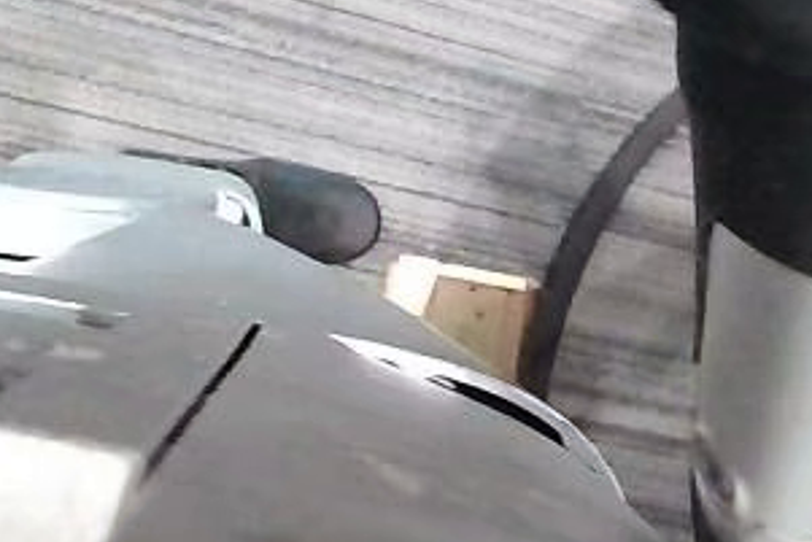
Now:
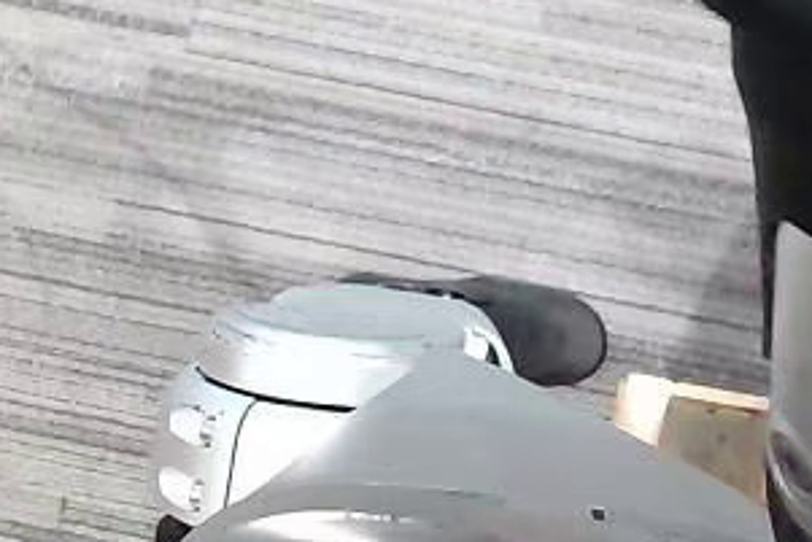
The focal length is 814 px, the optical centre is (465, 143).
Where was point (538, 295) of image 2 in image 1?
[317, 178]
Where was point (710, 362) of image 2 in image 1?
[477, 245]
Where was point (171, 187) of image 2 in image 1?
out of view
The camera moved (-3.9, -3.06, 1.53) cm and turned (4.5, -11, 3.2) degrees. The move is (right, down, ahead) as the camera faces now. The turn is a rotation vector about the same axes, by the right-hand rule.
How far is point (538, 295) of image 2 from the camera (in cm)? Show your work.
In image 1: (317, 178)
Lens distortion: small
Without the rotation = (317, 178) rotated by (-4.5, 11, -3.2) degrees = (478, 245)
Disparity in x = 478 - 538 = -60 px
Pixels from centre = 478 - 465 = 13 px
Depth = (focal length * move right - pixels from centre * move ahead) / disparity = (814 * (-3.9) - 13 * 1.53) / (-60) = (-3174.6 - 19.89) / (-60) = -3194.49 / (-60) = 53.2 cm
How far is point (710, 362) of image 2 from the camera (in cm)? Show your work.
In image 1: (477, 245)
Lens distortion: small
Without the rotation = (477, 245) rotated by (-4.5, 11, -3.2) degrees = (645, 309)
Disparity in x = 645 - 710 = -65 px
Pixels from centre = 645 - 465 = 180 px
Depth = (focal length * move right - pixels from centre * move ahead) / disparity = (814 * (-3.9) - 180 * 1.53) / (-65) = (-3174.6 - 275.4) / (-65) = -3450 / (-65) = 53.1 cm
